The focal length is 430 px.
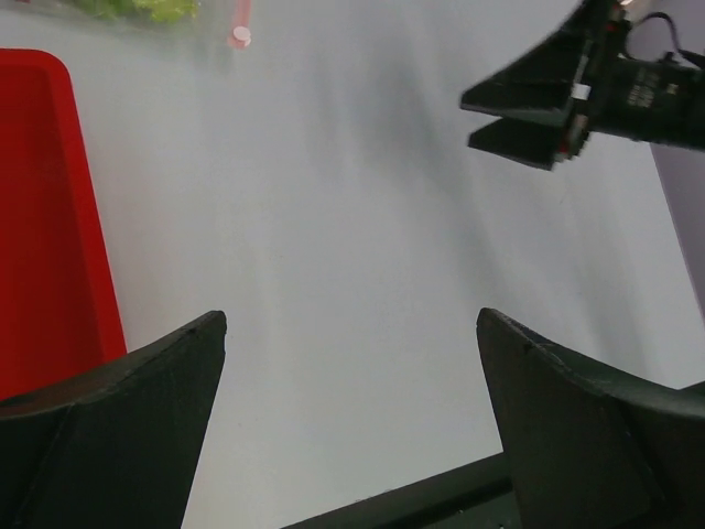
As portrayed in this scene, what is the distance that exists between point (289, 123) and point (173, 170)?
0.133 metres

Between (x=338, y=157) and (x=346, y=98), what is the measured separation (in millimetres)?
77

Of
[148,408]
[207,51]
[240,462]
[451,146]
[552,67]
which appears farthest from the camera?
[451,146]

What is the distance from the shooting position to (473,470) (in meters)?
0.464

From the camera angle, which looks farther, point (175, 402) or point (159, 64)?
point (159, 64)

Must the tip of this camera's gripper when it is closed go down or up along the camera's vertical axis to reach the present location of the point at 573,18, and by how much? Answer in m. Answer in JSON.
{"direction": "up", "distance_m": 0.191}

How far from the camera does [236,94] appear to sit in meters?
0.445

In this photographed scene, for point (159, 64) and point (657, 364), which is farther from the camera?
point (657, 364)

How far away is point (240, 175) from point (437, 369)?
0.293 m

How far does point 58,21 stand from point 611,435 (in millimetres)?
516

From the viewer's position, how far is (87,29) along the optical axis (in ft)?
1.311

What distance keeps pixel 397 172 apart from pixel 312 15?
0.213 m

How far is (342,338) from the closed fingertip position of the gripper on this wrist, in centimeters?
29.2

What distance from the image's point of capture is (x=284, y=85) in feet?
1.546

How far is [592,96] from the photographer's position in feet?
1.036

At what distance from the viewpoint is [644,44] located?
0.811 m

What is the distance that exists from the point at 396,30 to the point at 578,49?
0.319 meters

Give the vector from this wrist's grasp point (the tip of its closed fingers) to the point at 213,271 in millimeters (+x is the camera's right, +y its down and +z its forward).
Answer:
(-131, -12, 249)

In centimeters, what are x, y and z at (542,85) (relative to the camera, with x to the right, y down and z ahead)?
(13.6, -13.1, 31.0)

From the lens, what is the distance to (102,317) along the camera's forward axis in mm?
291

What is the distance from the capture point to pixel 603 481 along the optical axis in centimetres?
7.4

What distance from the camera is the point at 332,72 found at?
19.75 inches

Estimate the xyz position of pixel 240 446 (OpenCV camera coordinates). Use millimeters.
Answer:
(-102, 160, 376)

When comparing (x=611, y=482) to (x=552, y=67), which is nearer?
(x=611, y=482)

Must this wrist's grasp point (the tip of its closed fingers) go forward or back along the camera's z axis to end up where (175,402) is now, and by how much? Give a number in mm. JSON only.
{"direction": "back", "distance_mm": 43}

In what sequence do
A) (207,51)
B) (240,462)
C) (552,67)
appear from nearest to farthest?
(552,67) < (240,462) < (207,51)

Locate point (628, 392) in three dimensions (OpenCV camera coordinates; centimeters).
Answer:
(5.0, 2.3, 7.8)
